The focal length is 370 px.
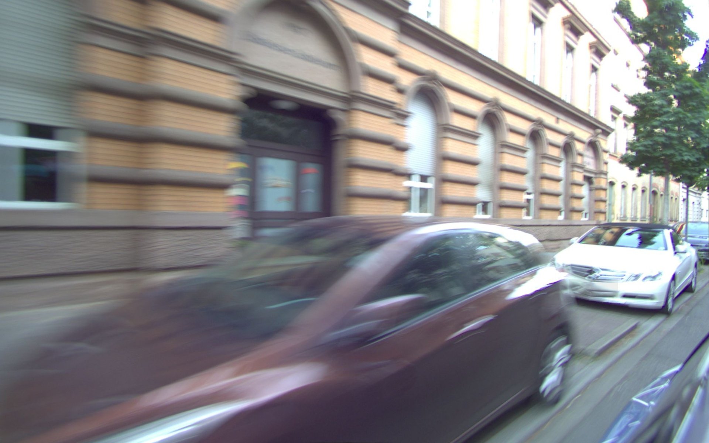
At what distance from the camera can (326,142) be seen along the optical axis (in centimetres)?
808

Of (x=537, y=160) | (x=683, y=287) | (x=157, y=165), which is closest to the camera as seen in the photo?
(x=157, y=165)

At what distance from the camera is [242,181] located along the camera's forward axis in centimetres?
694

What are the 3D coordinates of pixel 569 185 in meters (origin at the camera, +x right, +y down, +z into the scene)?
(9.75, -1.35, 16.25)

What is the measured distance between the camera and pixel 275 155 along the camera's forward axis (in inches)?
288

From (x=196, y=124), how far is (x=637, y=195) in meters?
27.4

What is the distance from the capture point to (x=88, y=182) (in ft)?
15.9

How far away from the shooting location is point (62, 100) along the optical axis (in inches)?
195

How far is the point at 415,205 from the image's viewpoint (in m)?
10.8

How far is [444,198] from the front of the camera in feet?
32.7

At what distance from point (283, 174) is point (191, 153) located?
228cm

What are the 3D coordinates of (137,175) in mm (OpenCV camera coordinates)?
(-2983, -571, 5156)

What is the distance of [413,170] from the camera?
31.4 ft

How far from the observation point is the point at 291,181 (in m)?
7.60

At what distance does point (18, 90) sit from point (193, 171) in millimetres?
2230

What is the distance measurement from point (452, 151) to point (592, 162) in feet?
40.1

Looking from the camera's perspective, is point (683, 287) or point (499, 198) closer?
point (683, 287)

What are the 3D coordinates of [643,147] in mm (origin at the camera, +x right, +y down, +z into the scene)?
(8238, -1898, 10298)

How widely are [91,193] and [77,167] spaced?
0.36 m

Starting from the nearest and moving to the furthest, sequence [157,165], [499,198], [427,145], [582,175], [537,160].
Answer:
[157,165], [427,145], [499,198], [537,160], [582,175]

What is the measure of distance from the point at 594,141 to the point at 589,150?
755mm

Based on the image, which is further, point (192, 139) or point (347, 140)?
point (347, 140)

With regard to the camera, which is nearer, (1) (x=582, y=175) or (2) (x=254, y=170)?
(2) (x=254, y=170)
